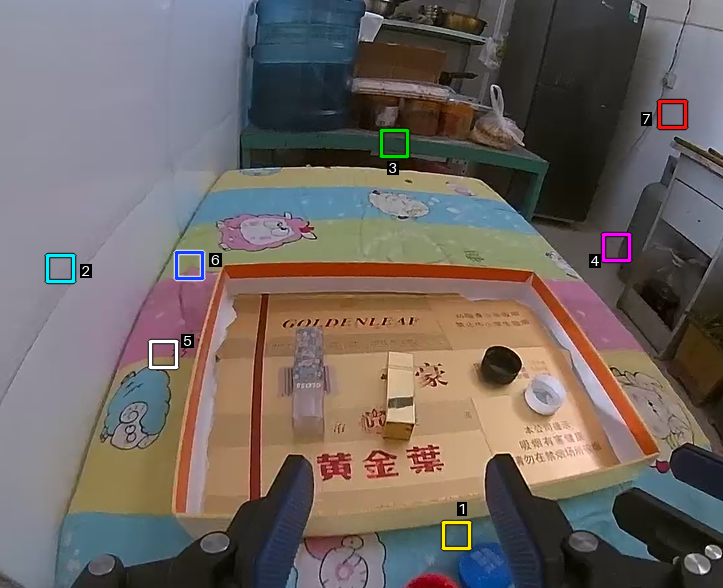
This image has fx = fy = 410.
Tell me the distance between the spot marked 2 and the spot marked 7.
95.7 inches
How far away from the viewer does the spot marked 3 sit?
37.8 inches
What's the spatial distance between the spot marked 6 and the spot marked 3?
27.7 inches
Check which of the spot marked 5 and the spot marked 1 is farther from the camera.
the spot marked 5
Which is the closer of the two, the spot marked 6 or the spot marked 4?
the spot marked 6
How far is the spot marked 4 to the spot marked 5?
93.5 inches
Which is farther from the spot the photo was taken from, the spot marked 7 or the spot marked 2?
the spot marked 7
